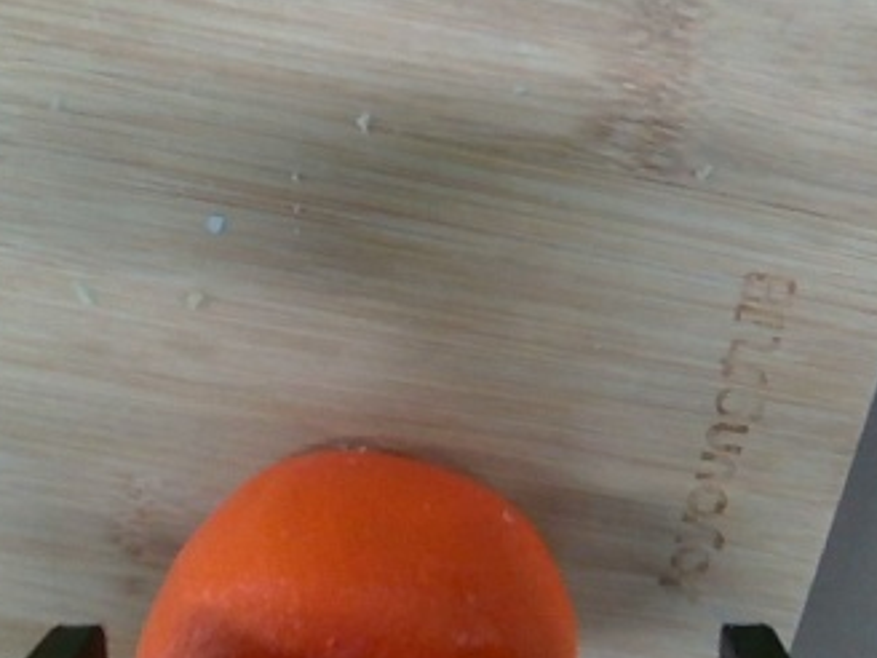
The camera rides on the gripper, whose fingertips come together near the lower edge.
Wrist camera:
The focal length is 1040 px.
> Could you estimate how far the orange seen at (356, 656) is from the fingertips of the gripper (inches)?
0.6
